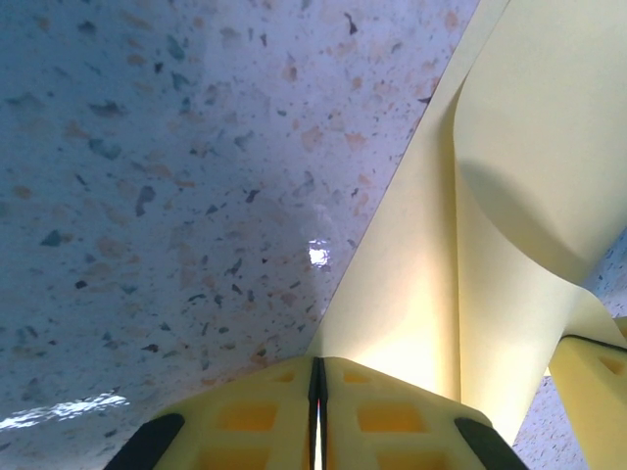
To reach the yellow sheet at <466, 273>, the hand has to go right.
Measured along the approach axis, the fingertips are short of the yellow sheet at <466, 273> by 0.016 m.
